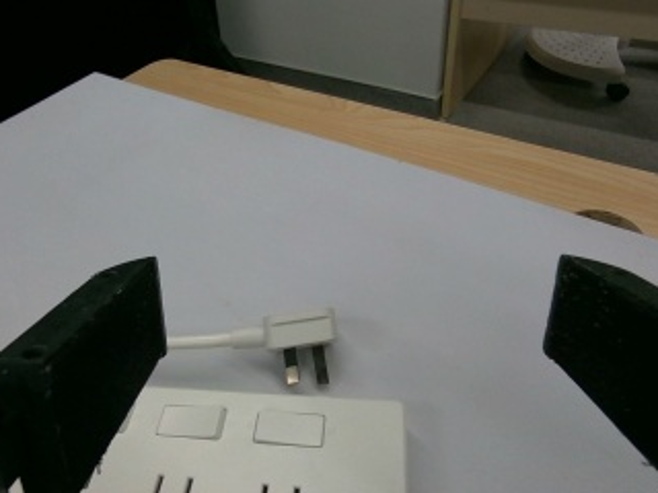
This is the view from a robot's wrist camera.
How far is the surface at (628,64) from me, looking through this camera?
It's roughly 1580 millimeters from the lens.
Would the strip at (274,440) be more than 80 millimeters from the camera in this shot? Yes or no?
yes
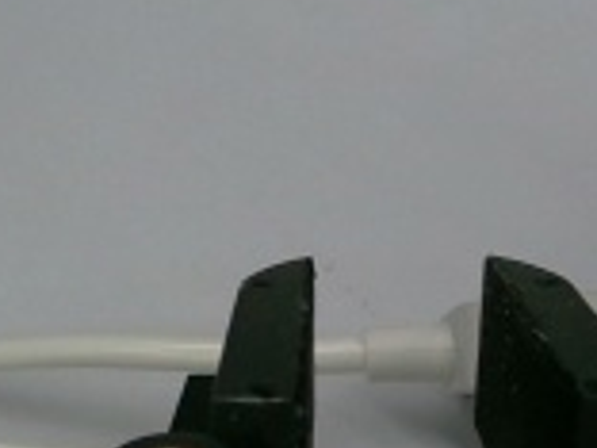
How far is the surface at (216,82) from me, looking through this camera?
It's roughly 261 millimeters from the lens.
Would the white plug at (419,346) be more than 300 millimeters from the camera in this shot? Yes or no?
no
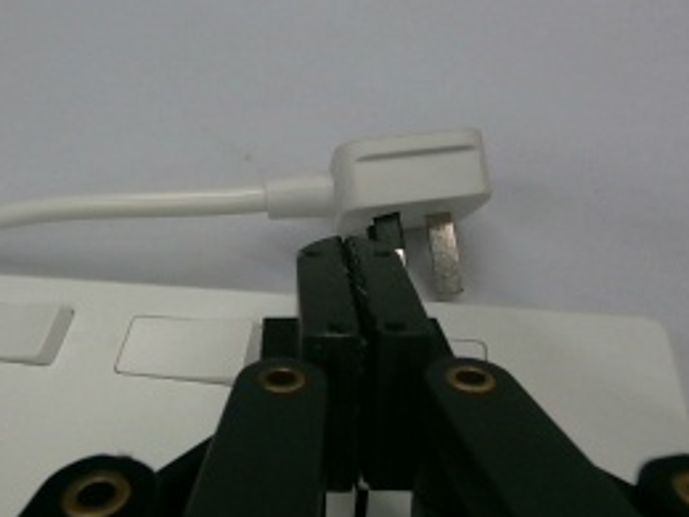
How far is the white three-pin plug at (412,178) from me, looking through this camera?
It's roughly 132 millimeters from the lens.
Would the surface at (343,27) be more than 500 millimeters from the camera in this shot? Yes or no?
no
